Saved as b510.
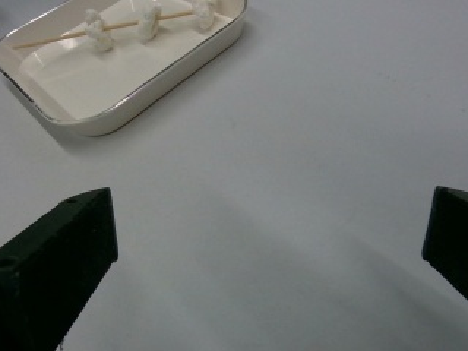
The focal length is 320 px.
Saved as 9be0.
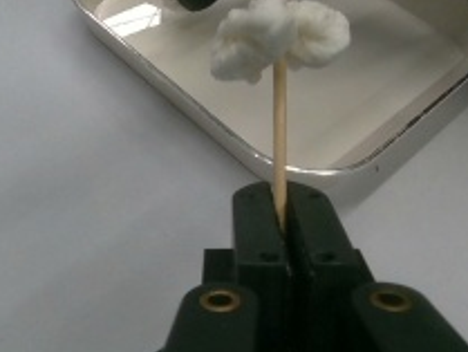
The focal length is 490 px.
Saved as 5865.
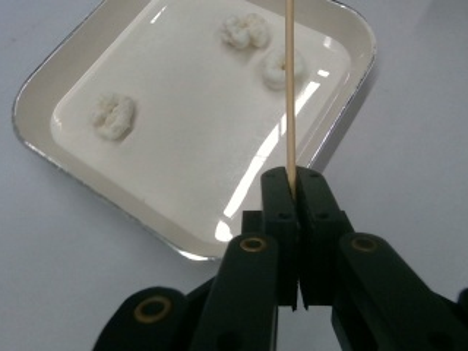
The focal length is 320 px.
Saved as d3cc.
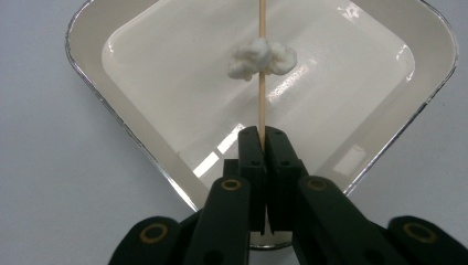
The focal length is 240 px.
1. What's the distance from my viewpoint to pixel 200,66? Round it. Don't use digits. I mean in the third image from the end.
Eight inches
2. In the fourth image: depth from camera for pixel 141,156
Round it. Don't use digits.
Five inches
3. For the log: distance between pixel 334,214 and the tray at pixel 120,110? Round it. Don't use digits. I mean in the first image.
Five inches
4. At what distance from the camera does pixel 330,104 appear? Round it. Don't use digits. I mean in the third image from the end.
Eight inches
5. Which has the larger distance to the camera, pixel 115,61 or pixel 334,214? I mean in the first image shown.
Pixel 115,61
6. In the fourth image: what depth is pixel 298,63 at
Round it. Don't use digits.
Five inches
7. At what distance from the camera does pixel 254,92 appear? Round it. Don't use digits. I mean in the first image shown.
Seven inches
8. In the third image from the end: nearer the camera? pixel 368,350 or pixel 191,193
Pixel 368,350
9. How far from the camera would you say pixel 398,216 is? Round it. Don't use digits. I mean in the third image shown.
Six inches
